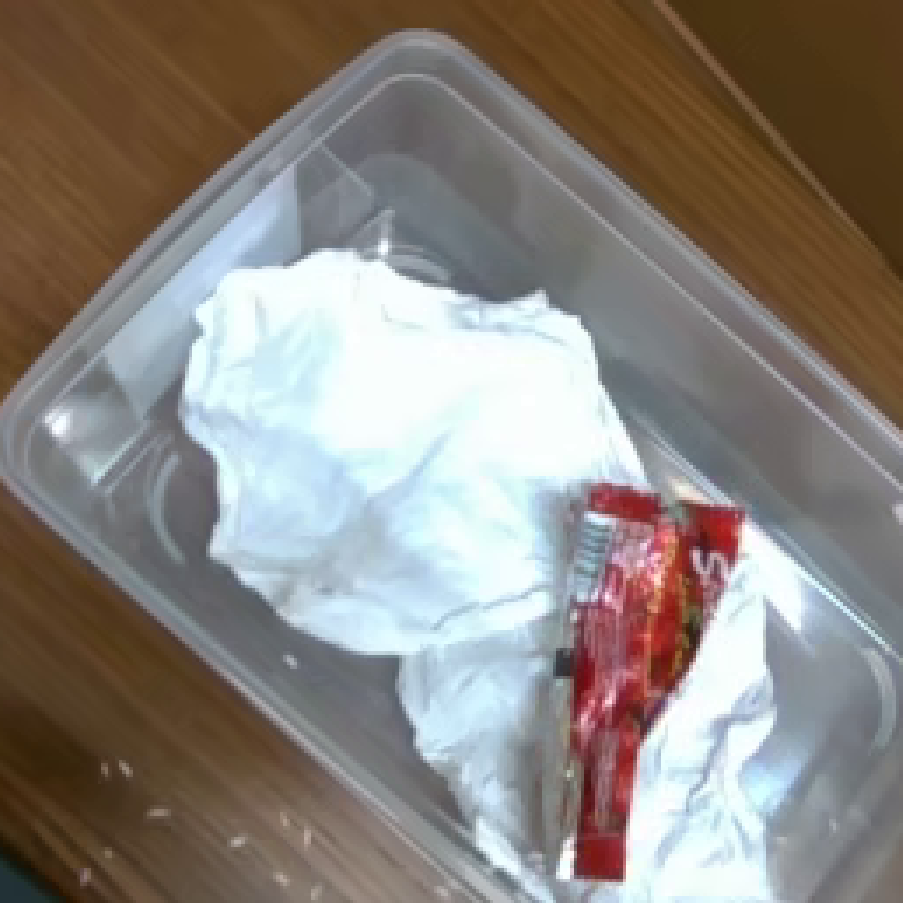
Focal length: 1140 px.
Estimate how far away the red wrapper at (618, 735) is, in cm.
39.5
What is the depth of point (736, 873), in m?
0.41
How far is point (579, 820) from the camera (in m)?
0.37
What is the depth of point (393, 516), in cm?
39.9
